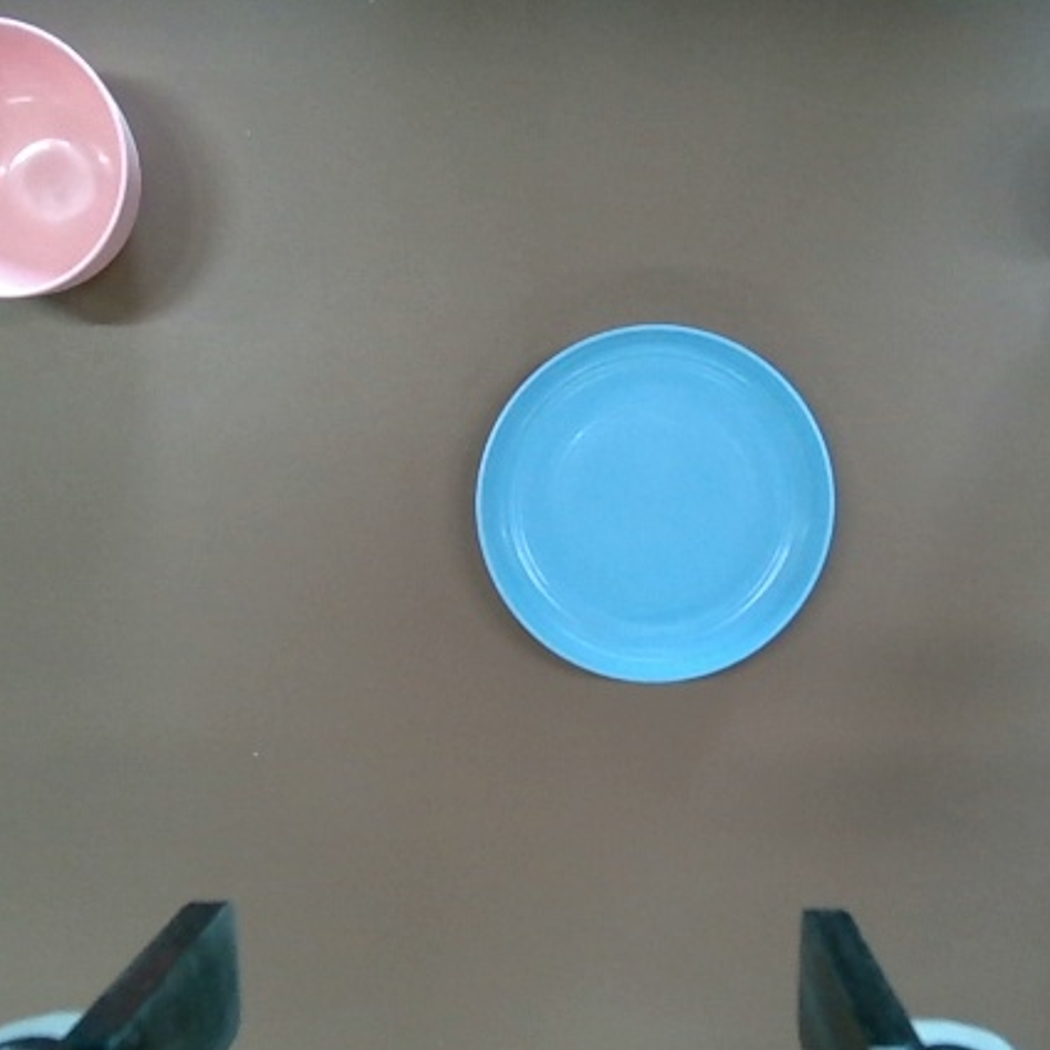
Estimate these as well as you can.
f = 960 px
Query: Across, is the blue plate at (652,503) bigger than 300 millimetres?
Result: No
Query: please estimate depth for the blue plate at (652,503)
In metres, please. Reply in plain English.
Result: The camera is separated from the blue plate at (652,503) by 0.549 metres.
